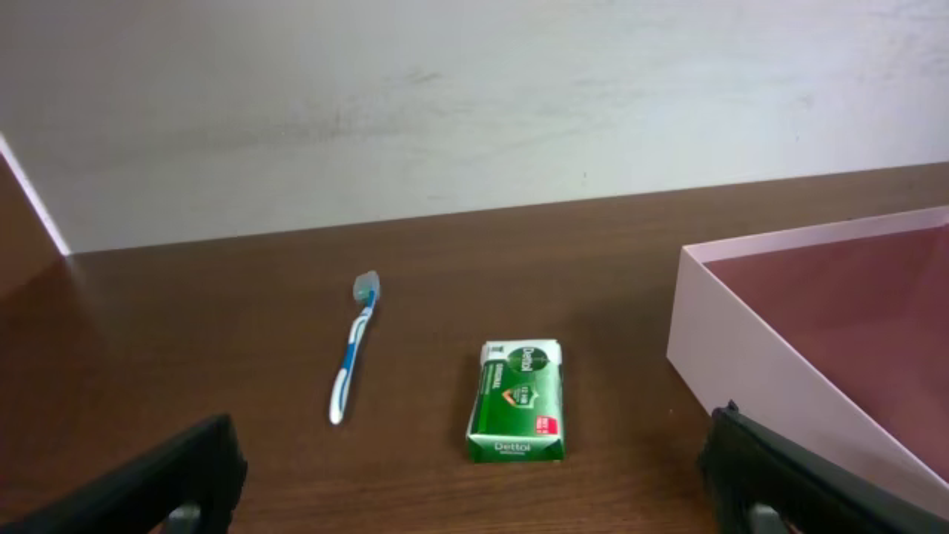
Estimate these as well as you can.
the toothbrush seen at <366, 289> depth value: 18.2 in
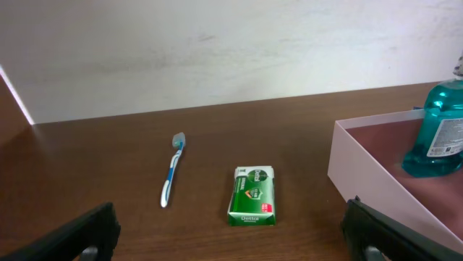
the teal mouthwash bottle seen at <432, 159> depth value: 12.0 in
